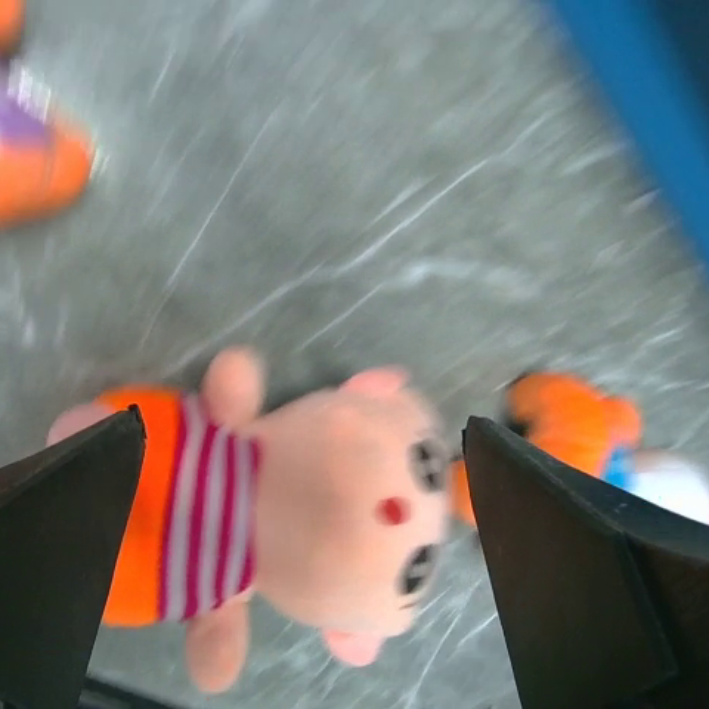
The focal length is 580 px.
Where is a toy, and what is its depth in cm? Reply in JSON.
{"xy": [309, 505], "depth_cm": 21.7}
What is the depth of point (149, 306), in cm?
25.6
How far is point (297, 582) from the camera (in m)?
0.221
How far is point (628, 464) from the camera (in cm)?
33.1
